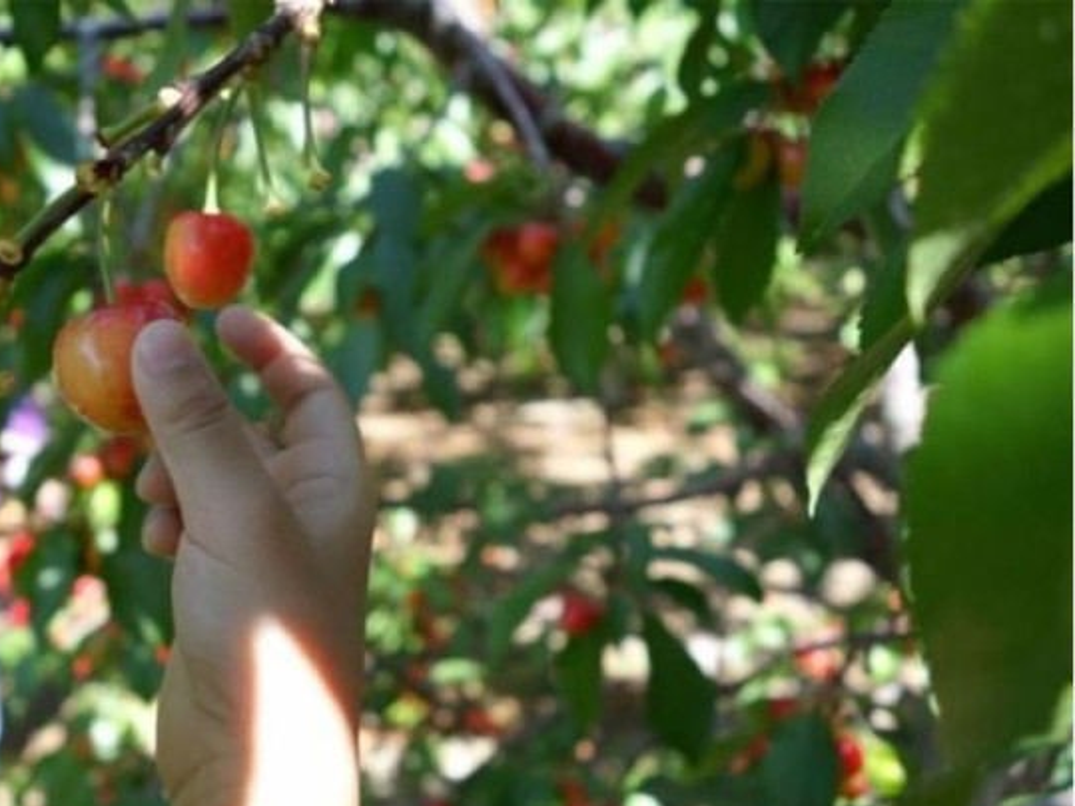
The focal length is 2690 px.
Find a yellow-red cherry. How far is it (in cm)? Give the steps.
Pixel: (104, 364)
Edge pixels: (92, 421), (116, 304)
Apparent size = √((116 − 92)² + (421 − 304)²) = 119 px
Actual size ≈ 2.2 cm
Distance = focal length × actual size / apparent size = 2690 × 2.2 / 119 = 49.7 cm
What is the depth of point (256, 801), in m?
0.473
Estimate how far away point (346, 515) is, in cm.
53.7
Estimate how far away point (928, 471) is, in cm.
29.5
